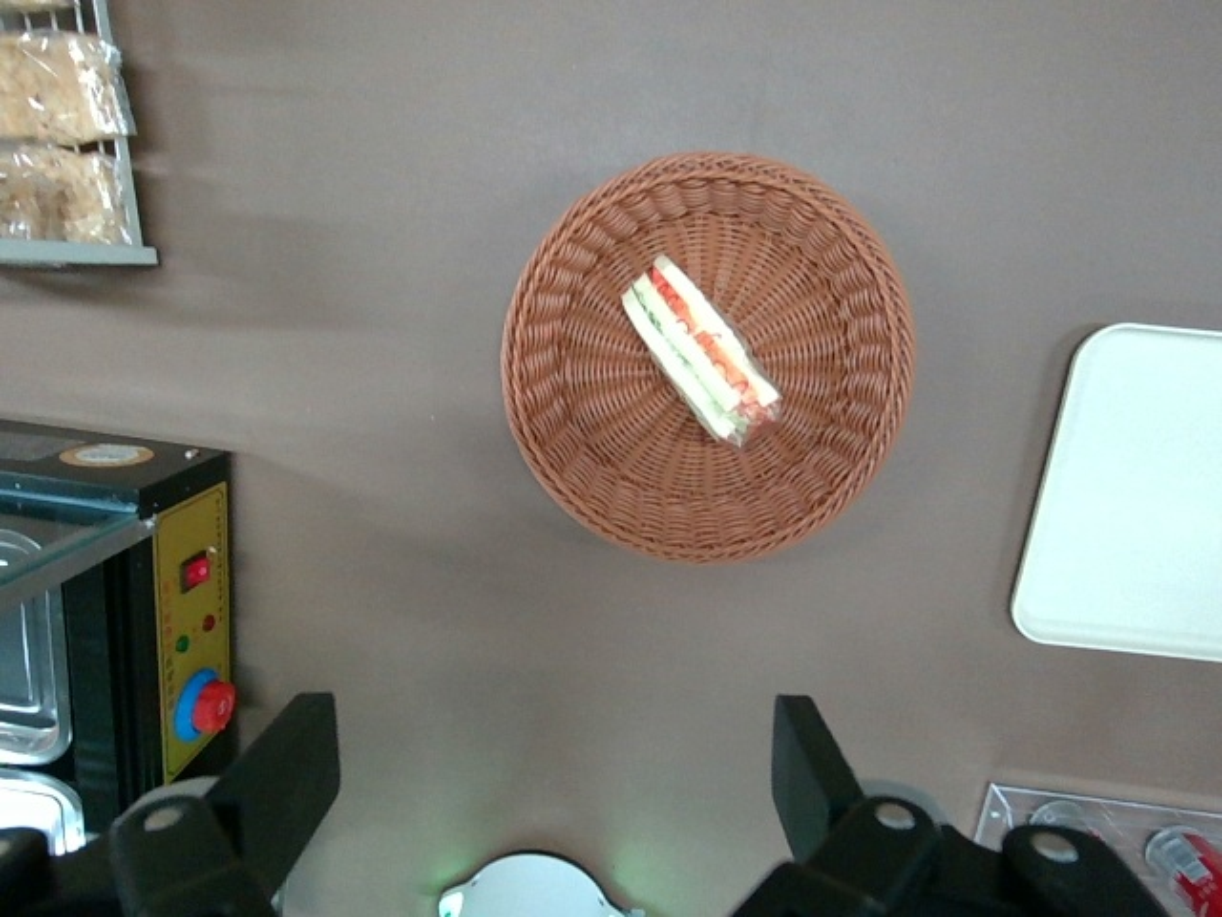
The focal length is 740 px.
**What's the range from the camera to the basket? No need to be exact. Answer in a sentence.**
That's 23 inches.

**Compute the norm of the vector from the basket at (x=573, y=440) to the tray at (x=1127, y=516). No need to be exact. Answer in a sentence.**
The distance is about 18 inches.

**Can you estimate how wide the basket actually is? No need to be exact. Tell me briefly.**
The basket: about 11 inches.

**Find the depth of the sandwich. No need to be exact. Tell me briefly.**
About 19 inches from the camera.

